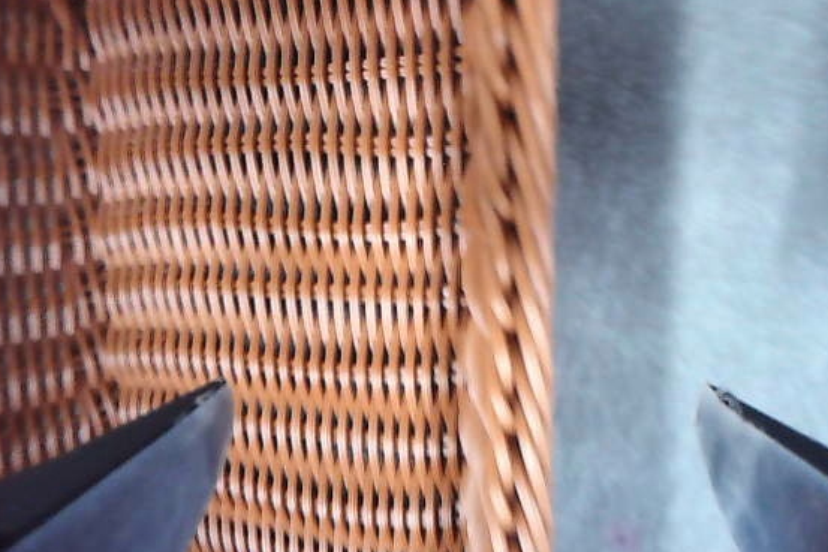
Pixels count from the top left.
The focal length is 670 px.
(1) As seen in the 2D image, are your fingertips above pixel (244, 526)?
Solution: Yes
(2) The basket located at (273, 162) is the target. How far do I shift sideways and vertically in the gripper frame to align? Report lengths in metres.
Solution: Left: 0.061 metres / up: 0.029 metres
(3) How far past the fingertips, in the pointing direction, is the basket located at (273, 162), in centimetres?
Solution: 8.3 centimetres
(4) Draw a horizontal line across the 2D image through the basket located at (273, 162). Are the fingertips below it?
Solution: Yes
